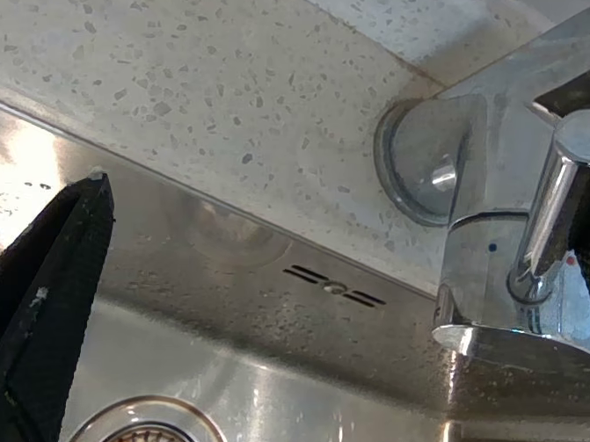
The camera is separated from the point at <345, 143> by 22.4 centimetres.
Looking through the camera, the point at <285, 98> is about 21.5 centimetres away.
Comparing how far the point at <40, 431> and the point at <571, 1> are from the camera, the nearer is the point at <40, 431>.
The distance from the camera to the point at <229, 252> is 24.4 centimetres.
